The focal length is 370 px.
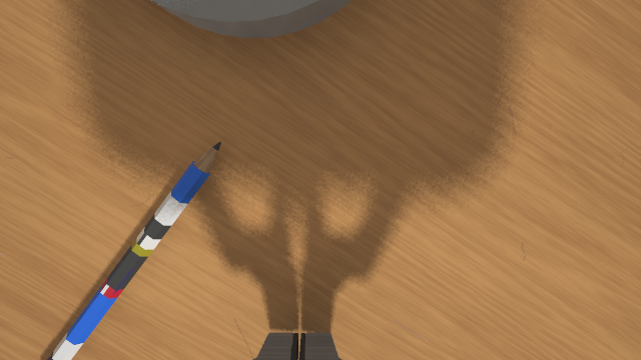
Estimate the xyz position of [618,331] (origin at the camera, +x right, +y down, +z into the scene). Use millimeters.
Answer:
(112, 57, 141)

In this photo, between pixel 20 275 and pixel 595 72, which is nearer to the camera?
pixel 595 72

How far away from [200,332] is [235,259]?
0.113ft

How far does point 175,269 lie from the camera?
0.14m

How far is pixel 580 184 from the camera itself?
0.431ft

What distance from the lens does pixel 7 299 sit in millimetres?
148

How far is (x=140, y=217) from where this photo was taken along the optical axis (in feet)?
0.46

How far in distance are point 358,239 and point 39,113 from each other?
123 millimetres

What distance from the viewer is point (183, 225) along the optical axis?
140 mm

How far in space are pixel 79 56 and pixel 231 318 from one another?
110mm

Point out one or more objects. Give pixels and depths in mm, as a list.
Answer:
- pencil (136, 255): 135 mm

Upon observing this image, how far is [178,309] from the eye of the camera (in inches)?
5.76

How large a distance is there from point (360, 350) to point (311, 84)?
103 mm

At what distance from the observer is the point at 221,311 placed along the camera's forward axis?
146 millimetres

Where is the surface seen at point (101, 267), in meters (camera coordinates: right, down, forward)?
(-0.084, 0.034, 0.144)

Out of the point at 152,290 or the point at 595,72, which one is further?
the point at 152,290

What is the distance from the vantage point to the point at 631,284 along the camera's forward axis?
137mm
